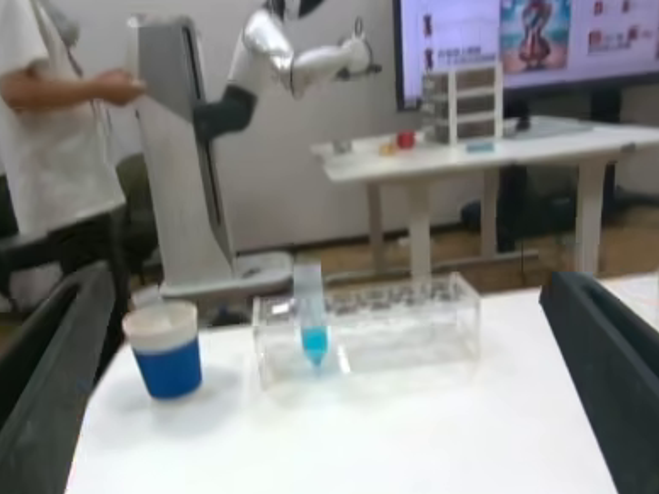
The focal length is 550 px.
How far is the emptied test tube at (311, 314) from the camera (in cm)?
59.9
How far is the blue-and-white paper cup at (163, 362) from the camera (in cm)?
60.3
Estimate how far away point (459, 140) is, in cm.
213.7
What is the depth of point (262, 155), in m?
3.44
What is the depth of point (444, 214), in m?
3.67
